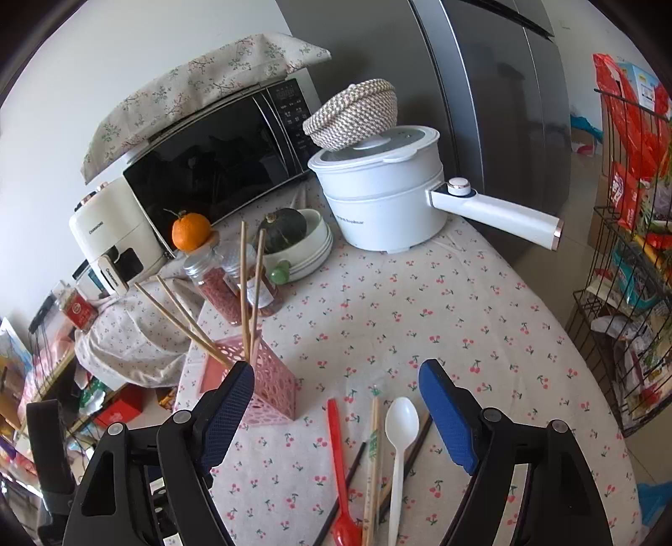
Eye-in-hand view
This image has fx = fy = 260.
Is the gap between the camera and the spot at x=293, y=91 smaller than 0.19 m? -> no
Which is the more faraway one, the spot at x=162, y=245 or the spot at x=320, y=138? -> the spot at x=162, y=245
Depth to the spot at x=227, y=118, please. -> 0.422 m
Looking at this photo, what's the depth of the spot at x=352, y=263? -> 0.464 m
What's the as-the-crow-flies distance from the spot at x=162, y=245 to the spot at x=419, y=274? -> 0.643 m
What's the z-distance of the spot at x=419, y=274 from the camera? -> 0.391 m
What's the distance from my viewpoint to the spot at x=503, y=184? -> 0.467 m
